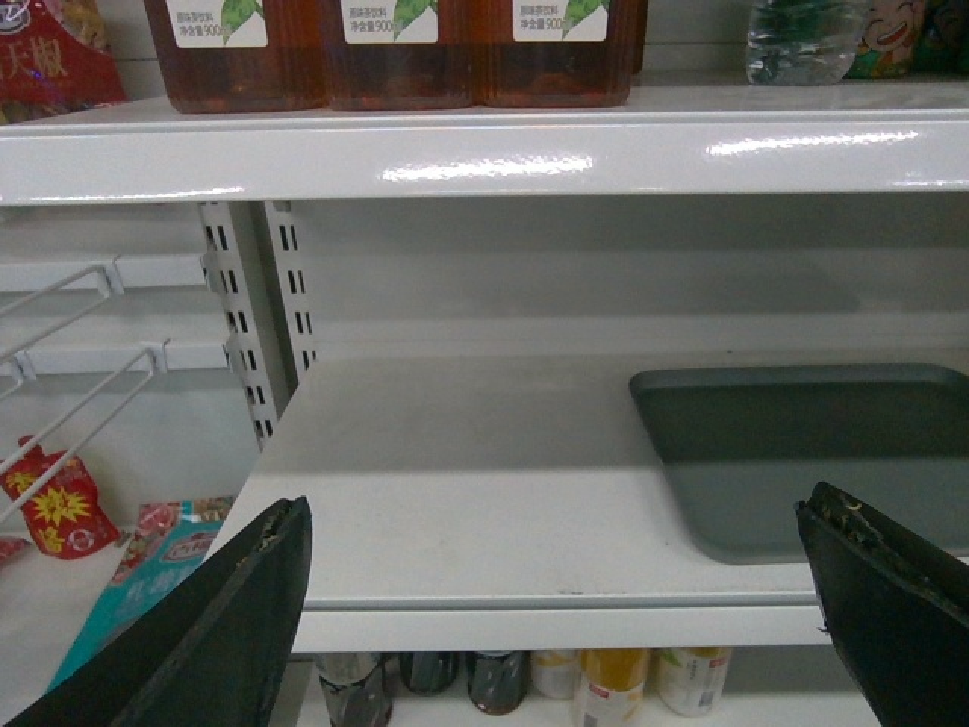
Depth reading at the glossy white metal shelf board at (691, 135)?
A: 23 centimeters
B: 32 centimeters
A
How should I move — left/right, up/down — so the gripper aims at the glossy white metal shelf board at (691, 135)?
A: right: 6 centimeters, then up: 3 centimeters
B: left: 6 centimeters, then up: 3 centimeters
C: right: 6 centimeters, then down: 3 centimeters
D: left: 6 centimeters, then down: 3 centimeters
A
